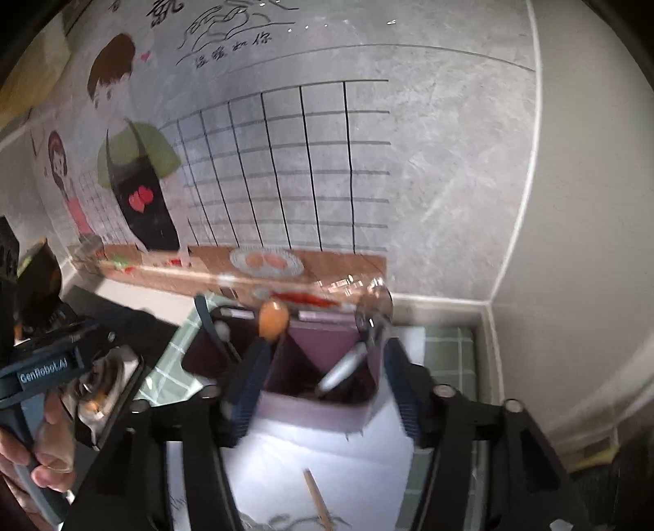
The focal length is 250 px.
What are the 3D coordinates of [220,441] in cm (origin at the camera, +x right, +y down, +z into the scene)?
(-3.2, 5.0, 6.0)

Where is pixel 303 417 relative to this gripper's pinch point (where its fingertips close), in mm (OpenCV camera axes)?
(-22, 99, 87)

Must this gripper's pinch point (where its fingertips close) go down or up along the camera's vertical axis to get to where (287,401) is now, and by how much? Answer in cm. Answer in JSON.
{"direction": "down", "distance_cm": 6.5}

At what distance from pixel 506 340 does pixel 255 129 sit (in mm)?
351

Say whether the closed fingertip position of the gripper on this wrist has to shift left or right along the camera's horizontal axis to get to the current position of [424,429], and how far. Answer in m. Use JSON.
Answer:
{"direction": "right", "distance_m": 0.027}

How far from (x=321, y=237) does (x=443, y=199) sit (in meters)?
0.144

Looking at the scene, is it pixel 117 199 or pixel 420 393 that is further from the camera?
pixel 117 199

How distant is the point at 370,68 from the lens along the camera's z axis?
0.156 meters

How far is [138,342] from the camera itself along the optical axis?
1.180 ft

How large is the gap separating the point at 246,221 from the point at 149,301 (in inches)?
13.37

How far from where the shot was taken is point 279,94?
18.9 centimetres

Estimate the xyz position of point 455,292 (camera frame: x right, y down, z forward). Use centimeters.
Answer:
(16.7, 1.9, 29.3)

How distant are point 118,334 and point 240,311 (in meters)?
0.362

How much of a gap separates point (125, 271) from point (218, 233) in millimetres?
382

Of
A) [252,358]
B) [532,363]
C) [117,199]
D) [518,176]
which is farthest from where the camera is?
[117,199]

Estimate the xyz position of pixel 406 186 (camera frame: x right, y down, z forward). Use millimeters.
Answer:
(79, -88, 225)

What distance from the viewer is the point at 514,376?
18.2cm

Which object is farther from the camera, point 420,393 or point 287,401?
point 287,401

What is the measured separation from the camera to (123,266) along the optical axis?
0.478 metres

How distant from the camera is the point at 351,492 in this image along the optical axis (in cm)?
18.9

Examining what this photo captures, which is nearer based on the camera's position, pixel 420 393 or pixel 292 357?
pixel 420 393

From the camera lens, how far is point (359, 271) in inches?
12.28

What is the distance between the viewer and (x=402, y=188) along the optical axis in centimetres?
22.7

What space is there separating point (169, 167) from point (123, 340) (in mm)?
342

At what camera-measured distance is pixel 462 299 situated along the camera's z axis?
0.297 metres

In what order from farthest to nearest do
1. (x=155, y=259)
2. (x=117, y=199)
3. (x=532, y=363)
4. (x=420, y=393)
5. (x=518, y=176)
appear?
(x=155, y=259), (x=117, y=199), (x=518, y=176), (x=532, y=363), (x=420, y=393)

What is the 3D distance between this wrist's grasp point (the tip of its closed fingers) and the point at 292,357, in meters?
0.145
